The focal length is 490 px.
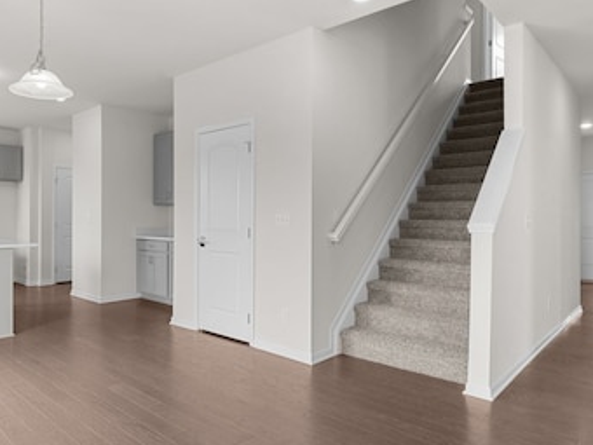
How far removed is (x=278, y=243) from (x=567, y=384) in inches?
90.8

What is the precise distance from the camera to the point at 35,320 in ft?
17.0

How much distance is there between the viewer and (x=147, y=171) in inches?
274

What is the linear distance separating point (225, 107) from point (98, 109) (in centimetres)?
267

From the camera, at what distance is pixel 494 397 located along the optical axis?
141 inches

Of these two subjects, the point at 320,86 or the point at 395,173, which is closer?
the point at 320,86

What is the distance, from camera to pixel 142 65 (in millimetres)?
4813

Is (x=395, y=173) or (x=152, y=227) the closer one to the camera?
(x=395, y=173)

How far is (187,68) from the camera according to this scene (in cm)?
500

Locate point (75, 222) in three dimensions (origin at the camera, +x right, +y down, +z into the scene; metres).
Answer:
(-3.29, 0.00, 6.84)

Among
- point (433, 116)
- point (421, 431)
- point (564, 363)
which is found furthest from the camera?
point (433, 116)

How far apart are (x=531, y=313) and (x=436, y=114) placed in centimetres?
261

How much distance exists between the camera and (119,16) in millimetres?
3603

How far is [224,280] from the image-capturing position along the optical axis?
15.8 feet

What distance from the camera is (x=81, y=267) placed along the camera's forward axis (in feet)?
22.1

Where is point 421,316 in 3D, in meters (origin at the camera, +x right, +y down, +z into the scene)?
(0.97, 0.77, 4.31)

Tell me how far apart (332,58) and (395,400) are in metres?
2.72

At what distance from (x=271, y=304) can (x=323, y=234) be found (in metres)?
0.78

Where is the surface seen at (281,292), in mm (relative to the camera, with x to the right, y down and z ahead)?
(-160, 600, 4301)

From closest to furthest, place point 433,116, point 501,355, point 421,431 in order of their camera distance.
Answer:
point 421,431 → point 501,355 → point 433,116

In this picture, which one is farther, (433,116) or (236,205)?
(433,116)

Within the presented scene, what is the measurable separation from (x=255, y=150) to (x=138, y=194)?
3.04 meters

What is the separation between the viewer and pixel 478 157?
575 centimetres
